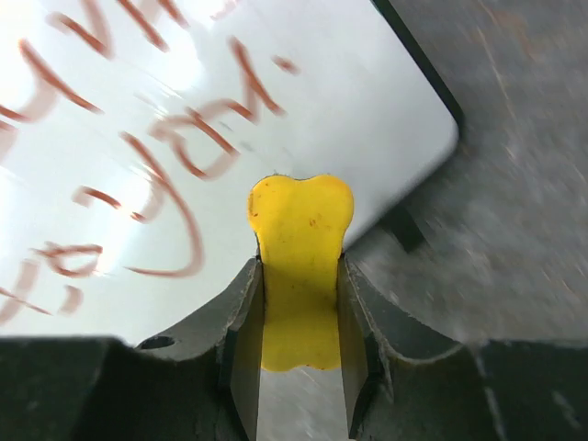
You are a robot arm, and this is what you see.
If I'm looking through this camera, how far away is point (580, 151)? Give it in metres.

around 0.21 metres

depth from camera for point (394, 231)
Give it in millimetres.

around 229 millimetres

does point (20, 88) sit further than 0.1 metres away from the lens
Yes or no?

yes

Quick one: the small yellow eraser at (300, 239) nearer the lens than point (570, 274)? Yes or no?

yes

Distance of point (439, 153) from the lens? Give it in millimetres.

around 209 millimetres

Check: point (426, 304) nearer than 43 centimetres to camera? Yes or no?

yes

